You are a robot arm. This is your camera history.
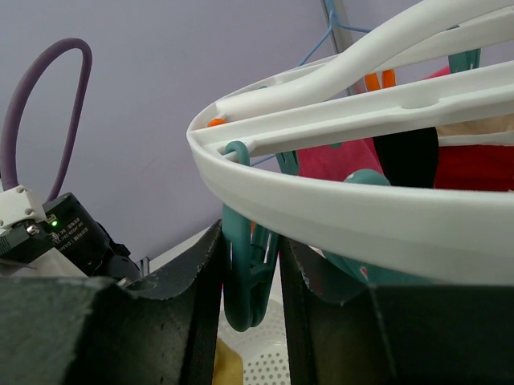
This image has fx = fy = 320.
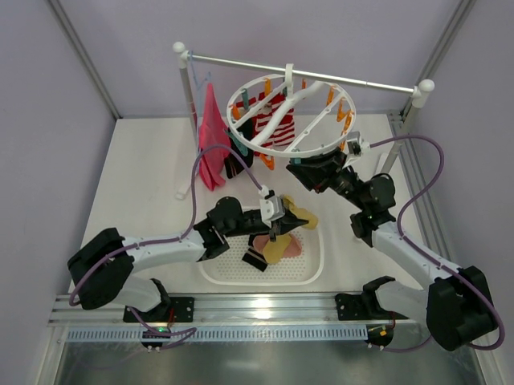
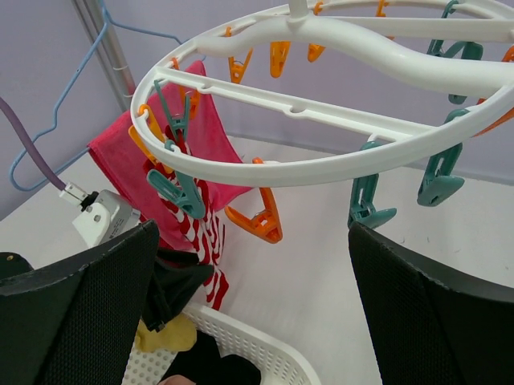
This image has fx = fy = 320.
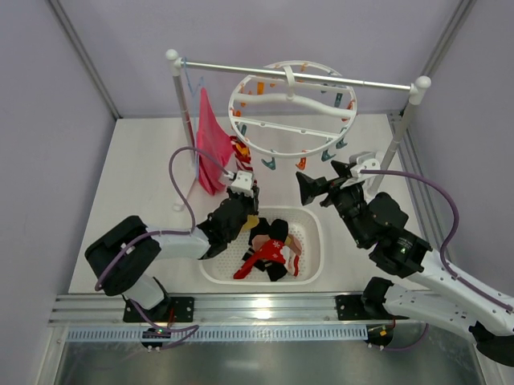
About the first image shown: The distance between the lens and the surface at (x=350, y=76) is 4.9 in.
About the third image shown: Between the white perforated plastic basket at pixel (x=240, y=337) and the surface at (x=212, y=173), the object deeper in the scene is the white perforated plastic basket at pixel (x=240, y=337).
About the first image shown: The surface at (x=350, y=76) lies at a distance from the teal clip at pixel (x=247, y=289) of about 3.8 in.
